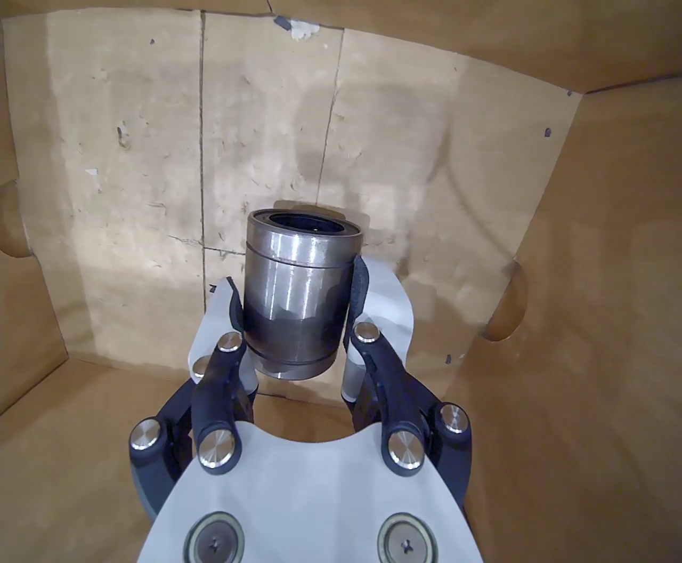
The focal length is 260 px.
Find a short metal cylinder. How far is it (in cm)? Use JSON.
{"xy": [299, 255], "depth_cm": 9.6}
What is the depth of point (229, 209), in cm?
13.9
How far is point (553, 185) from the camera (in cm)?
11.7
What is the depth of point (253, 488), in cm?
5.1
